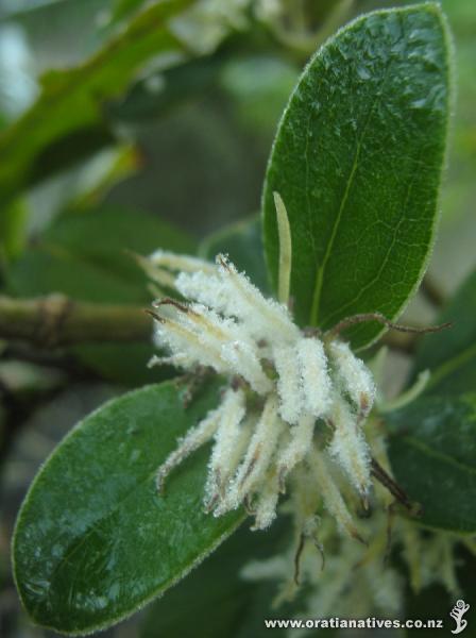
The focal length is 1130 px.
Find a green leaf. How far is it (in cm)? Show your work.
Position in the image: (115, 514)
Edge pixels: (47, 626), (215, 384)
Span in the image = sqrt((215 - 47)^2 + (626 - 384)^2) = 295 px
True span ≈ 4.2 cm
Depth = focal length * true span / span in the image = 1130 * 4.2 / 295 = 16.1 cm
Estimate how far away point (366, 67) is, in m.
0.152
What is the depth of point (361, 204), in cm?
15.9
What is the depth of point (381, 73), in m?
0.151
